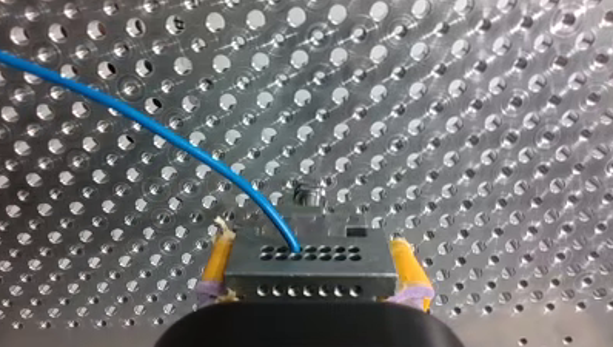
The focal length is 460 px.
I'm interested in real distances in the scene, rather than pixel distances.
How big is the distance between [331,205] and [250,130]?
0.065 metres

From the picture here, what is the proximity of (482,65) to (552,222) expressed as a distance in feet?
0.348

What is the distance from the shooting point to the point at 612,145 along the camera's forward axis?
0.821 feet

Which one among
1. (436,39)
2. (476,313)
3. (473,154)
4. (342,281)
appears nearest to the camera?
(342,281)

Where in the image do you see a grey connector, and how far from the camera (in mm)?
(310, 264), 112 mm

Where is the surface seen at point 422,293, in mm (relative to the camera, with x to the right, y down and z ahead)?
(29, 30, 117)

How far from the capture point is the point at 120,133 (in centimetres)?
25.6

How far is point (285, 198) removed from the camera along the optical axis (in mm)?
271

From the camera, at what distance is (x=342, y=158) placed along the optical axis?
25.8 cm

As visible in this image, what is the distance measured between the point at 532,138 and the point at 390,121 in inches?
3.01

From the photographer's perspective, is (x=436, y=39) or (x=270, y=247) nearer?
(x=270, y=247)

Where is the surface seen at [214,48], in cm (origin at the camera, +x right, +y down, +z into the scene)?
(-4.6, -6.3, 23.5)

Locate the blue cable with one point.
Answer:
(145, 122)

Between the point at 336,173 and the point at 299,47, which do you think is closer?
the point at 299,47

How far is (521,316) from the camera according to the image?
0.303 metres

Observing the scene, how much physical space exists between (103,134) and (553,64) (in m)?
0.238

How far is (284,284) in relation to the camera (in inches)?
4.37

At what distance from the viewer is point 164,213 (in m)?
0.277

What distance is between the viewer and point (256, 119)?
0.250 metres
